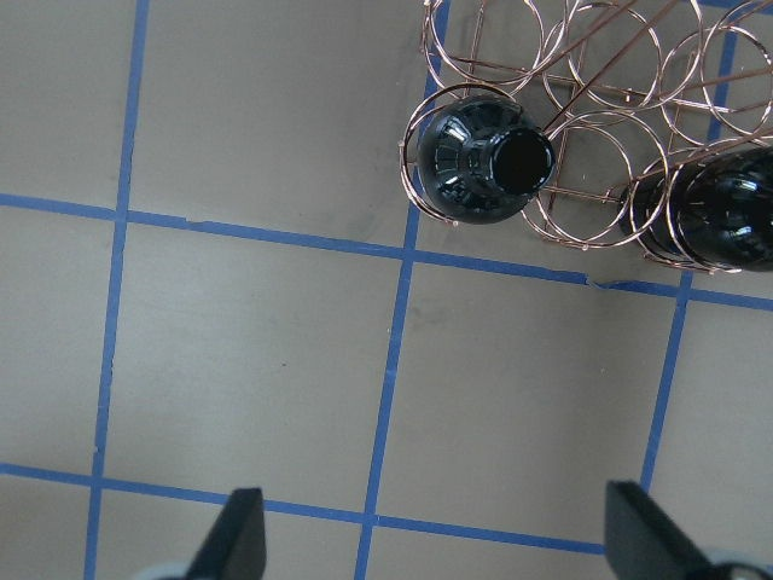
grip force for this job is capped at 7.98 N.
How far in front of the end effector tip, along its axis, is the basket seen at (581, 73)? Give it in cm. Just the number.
32.5
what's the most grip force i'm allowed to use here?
the grip force is capped at 7.98 N.
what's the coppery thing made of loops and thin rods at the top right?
it's a wire rack.
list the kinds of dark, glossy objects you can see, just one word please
bottles
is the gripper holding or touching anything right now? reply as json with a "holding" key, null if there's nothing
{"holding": null}
